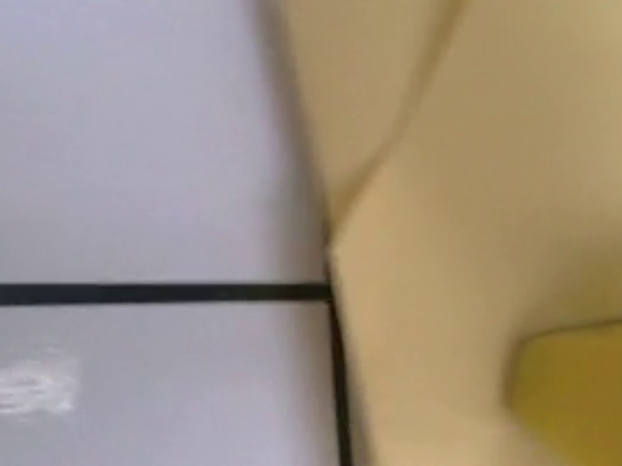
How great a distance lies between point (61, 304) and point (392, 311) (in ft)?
0.20

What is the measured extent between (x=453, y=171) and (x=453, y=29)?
26mm

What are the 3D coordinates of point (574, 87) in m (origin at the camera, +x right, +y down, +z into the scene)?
(0.047, -0.026, 0.174)

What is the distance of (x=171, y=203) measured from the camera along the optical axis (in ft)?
0.57

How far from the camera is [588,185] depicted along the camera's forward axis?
17.6 cm

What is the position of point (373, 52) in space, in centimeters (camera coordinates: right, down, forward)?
(1.1, -3.4, 17.8)

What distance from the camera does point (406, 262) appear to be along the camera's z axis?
176 mm

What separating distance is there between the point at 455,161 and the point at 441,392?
0.141 ft

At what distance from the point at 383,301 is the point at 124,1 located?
0.07 meters

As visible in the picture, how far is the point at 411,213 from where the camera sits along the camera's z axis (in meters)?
0.17

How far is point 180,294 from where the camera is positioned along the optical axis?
0.564 feet

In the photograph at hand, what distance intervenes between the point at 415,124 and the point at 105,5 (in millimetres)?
62

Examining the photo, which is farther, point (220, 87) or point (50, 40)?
point (220, 87)

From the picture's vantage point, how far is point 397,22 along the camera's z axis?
177mm

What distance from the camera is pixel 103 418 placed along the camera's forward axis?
0.519 ft

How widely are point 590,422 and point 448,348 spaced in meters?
0.03

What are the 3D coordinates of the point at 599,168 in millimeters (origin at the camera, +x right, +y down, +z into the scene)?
(52, -12, 176)

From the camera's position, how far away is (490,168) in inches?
6.86

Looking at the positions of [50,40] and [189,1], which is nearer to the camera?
[50,40]

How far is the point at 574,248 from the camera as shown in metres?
0.18
